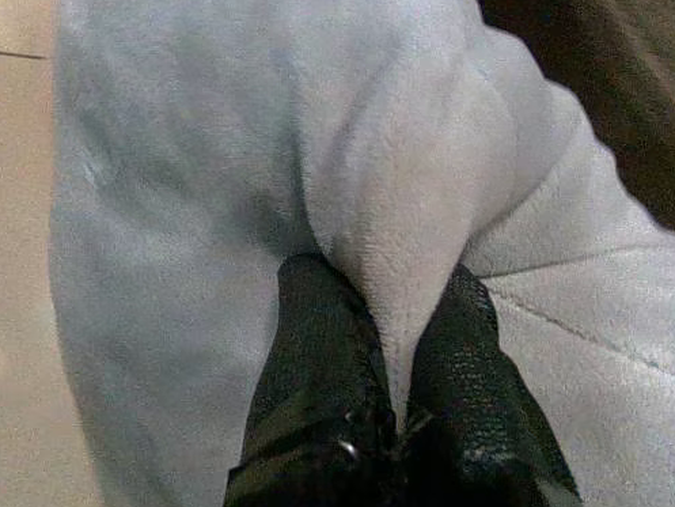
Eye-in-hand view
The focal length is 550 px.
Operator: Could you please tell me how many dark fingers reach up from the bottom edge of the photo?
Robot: Two fingers
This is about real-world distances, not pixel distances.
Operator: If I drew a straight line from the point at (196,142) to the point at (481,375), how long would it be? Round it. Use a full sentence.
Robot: The real-world distance between the point at (196,142) and the point at (481,375) is approximately 0.07m.
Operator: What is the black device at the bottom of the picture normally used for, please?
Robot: Gripping and holding things
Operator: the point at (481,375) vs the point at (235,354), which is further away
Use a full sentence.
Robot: Between the point at (235,354) and the point at (481,375), the one that lies farther from the camera is the point at (235,354).
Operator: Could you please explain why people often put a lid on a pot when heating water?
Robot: A lid keeps the heat and steam in, so the water boils sooner and less energy is used.
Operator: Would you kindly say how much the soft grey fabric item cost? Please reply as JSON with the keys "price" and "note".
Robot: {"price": null, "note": "The photo can't show what the item cost, so I can't tell."}
